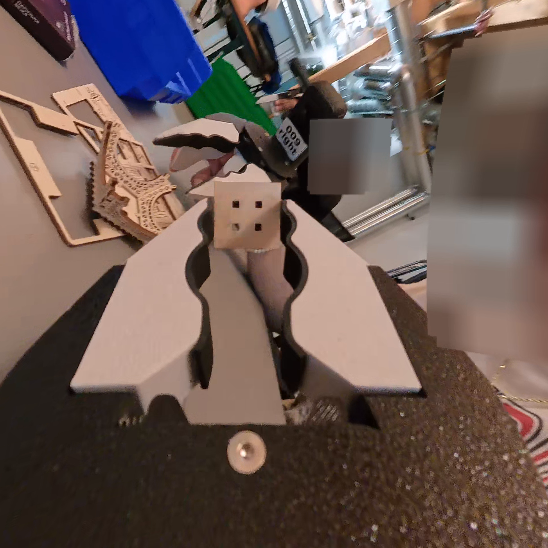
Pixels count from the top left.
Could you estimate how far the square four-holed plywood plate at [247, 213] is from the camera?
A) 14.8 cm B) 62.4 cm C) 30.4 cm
A
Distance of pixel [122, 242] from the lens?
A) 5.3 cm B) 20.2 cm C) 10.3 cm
B
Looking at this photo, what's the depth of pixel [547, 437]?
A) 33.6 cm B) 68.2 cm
A
